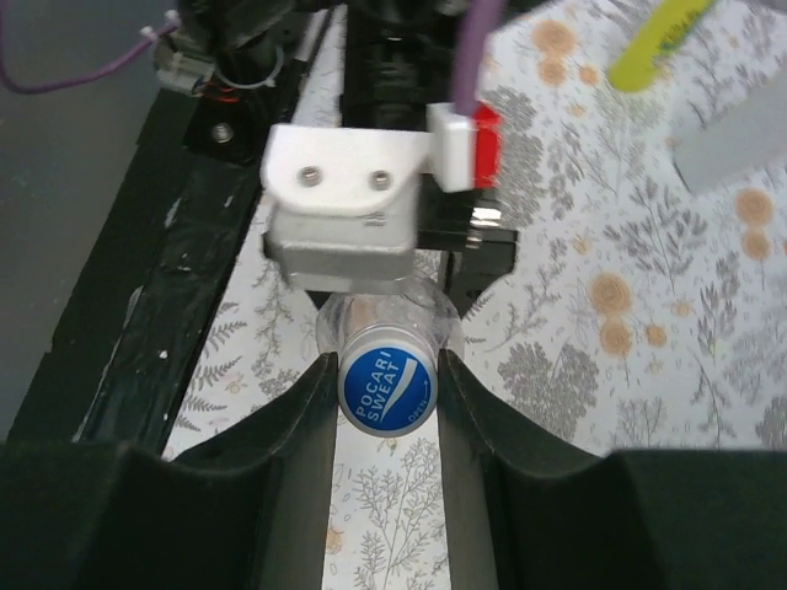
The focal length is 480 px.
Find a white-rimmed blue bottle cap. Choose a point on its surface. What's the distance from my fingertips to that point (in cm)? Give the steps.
Where the fingertips would meet: at (389, 362), depth ≈ 14.9 cm
White-rimmed blue bottle cap: at (386, 365), depth ≈ 13.3 cm
Ahead = object depth − fingertip depth = 13.3 − 14.9 = -1.6 cm
Right of the fingertips ≈ -0.1 cm
Down from the fingertips ≈ -0.1 cm
Distance = √(ahead² + right² + down²) = √((-1.6)² + (-0.1)² + (-0.1)²) = 1.6 cm
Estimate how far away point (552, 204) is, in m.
0.461
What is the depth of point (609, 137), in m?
0.481
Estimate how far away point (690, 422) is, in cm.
42.1
